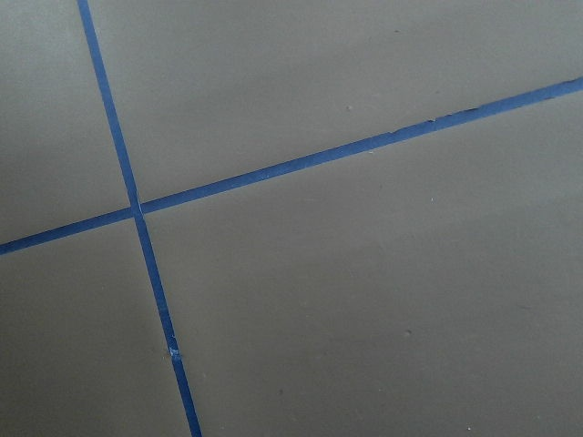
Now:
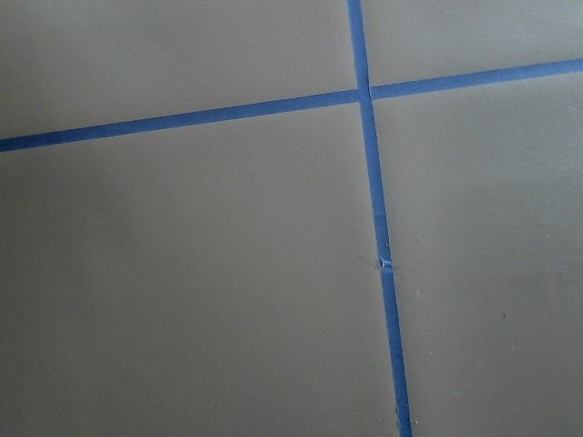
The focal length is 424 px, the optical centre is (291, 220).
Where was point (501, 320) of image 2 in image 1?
[278, 394]
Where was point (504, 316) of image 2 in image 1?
[280, 391]
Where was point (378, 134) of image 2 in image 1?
[152, 242]
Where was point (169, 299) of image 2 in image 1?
[15, 394]
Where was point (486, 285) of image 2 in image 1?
[261, 364]
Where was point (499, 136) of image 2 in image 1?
[251, 232]
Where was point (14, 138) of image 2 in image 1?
out of view
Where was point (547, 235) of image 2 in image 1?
[307, 315]
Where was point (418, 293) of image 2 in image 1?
[205, 376]
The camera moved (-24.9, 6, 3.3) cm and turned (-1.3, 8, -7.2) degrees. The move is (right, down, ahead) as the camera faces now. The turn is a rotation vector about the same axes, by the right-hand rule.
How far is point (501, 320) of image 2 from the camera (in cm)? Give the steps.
In image 1: (278, 394)
Lens distortion: small
Without the rotation = (278, 394) rotated by (1.3, -8, 7.2) degrees = (197, 379)
Shift in x = 197 - 501 = -304 px
Pixels from centre = 197 - 291 = -94 px
Depth = (focal length × move right - pixels from centre × move ahead) / shift = (424 × (-24.9) - (-94) × 3.3) / (-304) = (-10557.6 - (-310.2)) / (-304) = -10247.4 / (-304) = 33.7 cm
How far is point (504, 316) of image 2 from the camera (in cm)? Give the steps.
In image 1: (280, 391)
Lens distortion: small
Without the rotation = (280, 391) rotated by (1.3, -8, 7.2) degrees = (200, 376)
Shift in x = 200 - 504 = -304 px
Pixels from centre = 200 - 291 = -91 px
Depth = (focal length × move right - pixels from centre × move ahead) / shift = (424 × (-24.9) - (-91) × 3.3) / (-304) = (-10557.6 - (-300.3)) / (-304) = -10257.3 / (-304) = 33.7 cm
